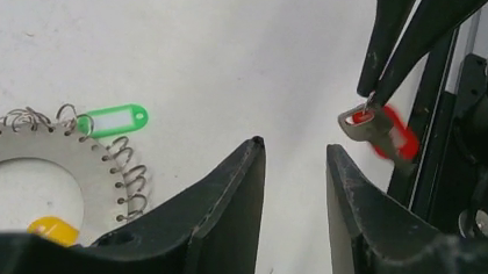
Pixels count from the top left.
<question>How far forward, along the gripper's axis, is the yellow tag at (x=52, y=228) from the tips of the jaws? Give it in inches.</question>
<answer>1.3</answer>
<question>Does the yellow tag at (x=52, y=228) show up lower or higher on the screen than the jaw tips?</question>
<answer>lower</answer>
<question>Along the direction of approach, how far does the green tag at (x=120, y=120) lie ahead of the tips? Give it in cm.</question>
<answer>11.7</answer>
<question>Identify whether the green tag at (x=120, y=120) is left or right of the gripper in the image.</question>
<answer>left</answer>
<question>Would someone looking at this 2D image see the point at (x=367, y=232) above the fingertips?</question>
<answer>no</answer>
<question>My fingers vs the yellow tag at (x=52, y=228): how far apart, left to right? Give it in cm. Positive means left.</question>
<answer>15.5</answer>
